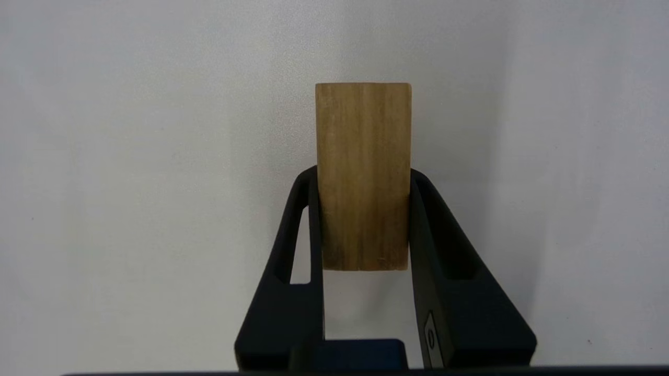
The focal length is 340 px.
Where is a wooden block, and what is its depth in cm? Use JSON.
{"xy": [363, 110], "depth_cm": 9.8}
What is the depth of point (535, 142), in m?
0.127
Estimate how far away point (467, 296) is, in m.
0.072
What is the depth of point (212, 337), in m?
0.146
